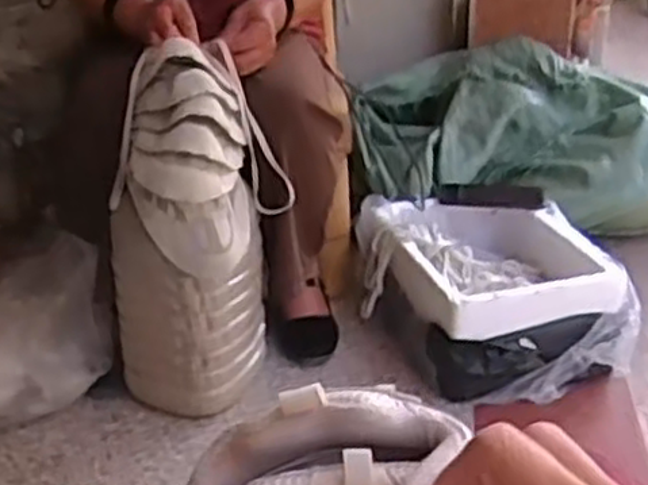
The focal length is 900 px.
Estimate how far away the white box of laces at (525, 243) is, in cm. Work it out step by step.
Edge pixels: (382, 268), (623, 268)
Real size ≈ 36.4 cm
Size in the image = 623 − 382 = 241 px
Depth = focal length × real size / size in the image = 900 × 36.4 / 241 = 135.9 cm
